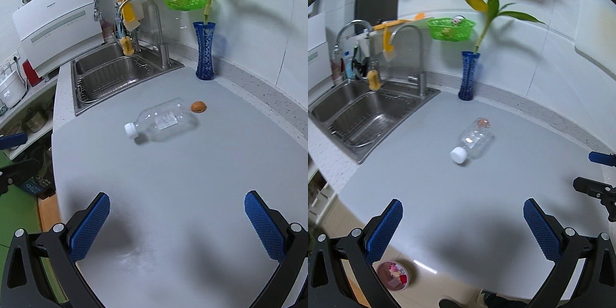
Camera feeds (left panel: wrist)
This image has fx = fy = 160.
the depth at the brown nutshell at 199,107? (in inches) Answer in JSON. -> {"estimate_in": 13.7}
Can you tell me whether the upright blue vase at 205,51 or the grey bench at 203,175 is closer to the camera? Answer in JSON. -> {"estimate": "grey bench"}
Give the depth of pixel 144,266 relative to the camera. (in inches) Answer in JSON. -> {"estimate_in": 8.0}
Distance to pixel 50,214 exceeds distance to pixel 88,117 by how much? (in inches) Answer in JSON. -> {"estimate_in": 30.2}
Camera distance of pixel 177,257? (in inches) Answer in JSON. -> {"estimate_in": 8.0}
I want to know how far pixel 169,156 is from the camera. (in inches) Answer in JSON. -> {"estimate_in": 12.0}
Depth-wise, pixel 245,58 or pixel 254,36: which comes first? Answer in JSON. -> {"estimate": "pixel 254,36"}
